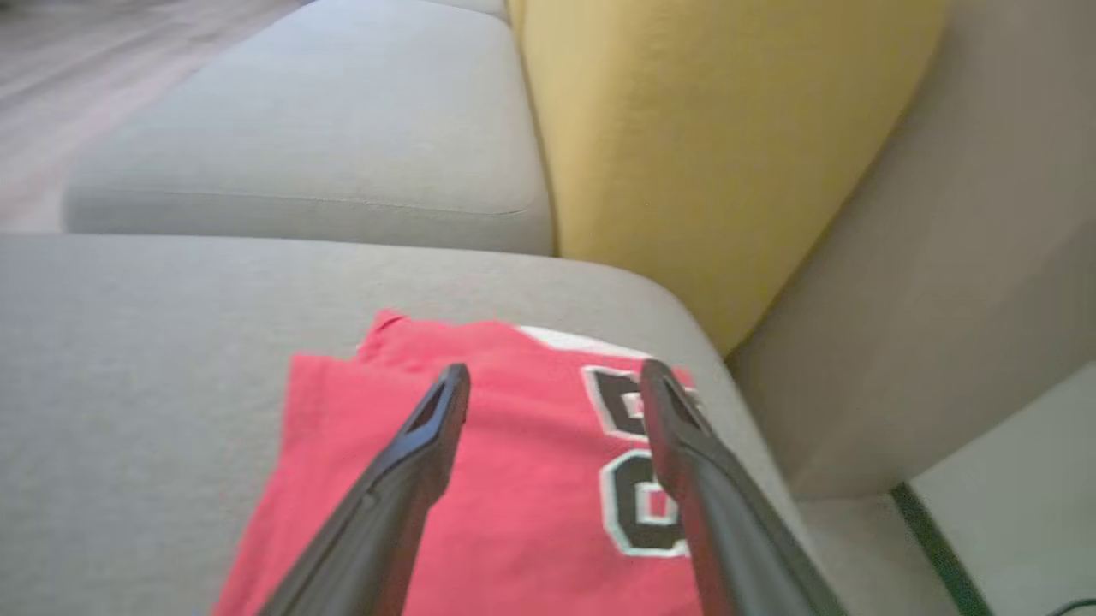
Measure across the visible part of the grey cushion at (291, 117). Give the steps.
Physical span ≈ 51.9 cm
Endpoints: (143, 111), (533, 129)
Span in pixels = √((533 − 143)² + (129 − 111)²) = 390 px
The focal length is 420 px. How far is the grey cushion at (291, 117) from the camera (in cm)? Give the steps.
Depth = focal length × physical span ÷ span in pixels = 420 × 51.9 ÷ 390 = 55.9 cm
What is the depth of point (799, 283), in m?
0.562
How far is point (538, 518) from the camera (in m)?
0.165
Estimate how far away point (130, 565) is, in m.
0.164
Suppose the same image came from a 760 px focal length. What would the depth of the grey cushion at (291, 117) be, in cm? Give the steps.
Depth = focal length × physical span ÷ span in pixels = 760 × 51.9 ÷ 390 = 101.1 cm
